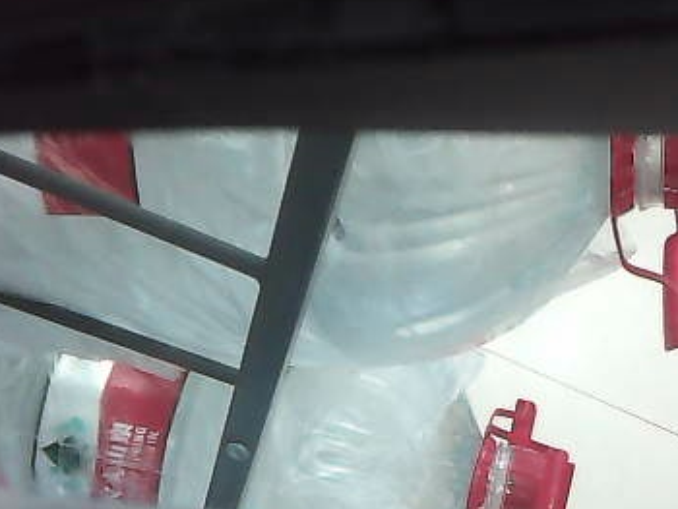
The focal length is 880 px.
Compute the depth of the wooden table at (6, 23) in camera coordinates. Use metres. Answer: not in the image
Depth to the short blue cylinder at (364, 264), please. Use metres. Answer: can't see any short blue cylinder
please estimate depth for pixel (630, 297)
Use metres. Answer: approximately 1.241 m
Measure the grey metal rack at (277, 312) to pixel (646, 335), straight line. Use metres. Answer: approximately 0.930 m
